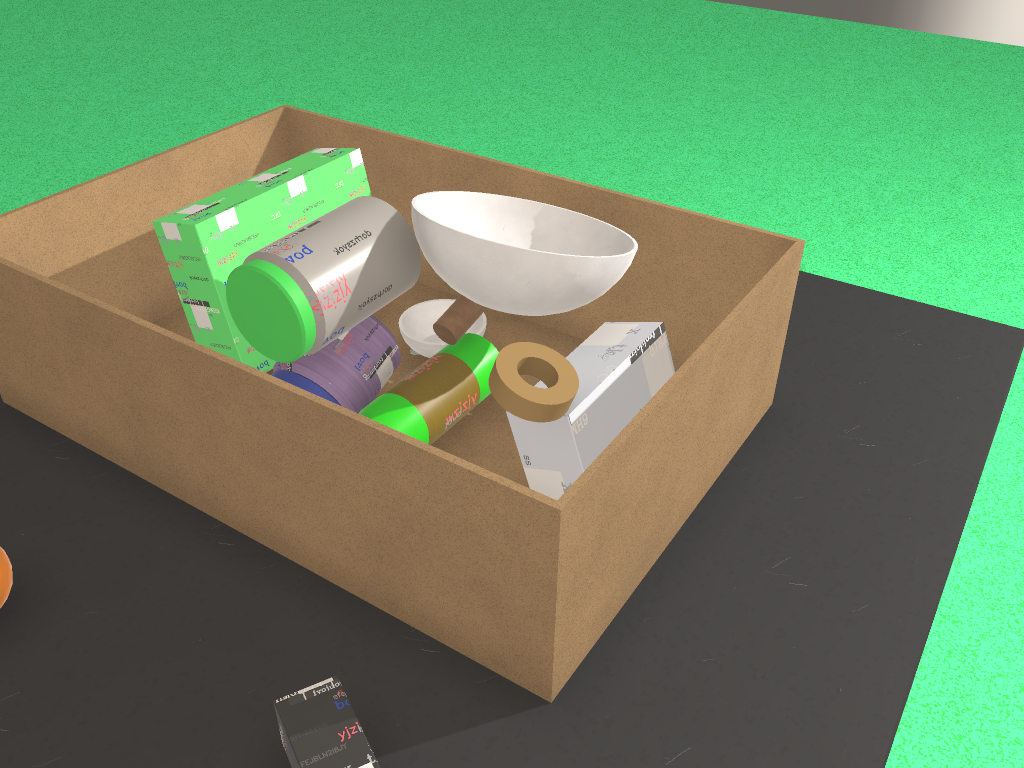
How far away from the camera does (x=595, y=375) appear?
2.466 ft

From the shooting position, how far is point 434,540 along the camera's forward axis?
612mm

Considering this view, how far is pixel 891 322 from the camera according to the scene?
1.024m

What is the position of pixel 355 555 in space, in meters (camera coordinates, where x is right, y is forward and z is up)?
(-0.110, 0.675, -0.121)

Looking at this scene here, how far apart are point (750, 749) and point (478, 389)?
0.382 m

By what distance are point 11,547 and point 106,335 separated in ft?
0.600

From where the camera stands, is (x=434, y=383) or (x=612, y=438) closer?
(x=612, y=438)

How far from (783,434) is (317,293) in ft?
1.421

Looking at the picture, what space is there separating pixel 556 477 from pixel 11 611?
40.8 centimetres

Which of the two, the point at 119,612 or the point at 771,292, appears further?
the point at 771,292

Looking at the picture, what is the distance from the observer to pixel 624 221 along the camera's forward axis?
0.889 meters

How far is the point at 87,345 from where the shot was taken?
2.451 feet

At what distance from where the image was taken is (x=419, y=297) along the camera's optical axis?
1054 mm

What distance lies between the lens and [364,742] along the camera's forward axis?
0.552m

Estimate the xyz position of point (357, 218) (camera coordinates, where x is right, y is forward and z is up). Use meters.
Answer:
(-0.124, 0.767, 0.133)

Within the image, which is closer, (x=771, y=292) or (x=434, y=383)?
(x=771, y=292)

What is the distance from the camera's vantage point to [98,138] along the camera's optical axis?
10.825 ft
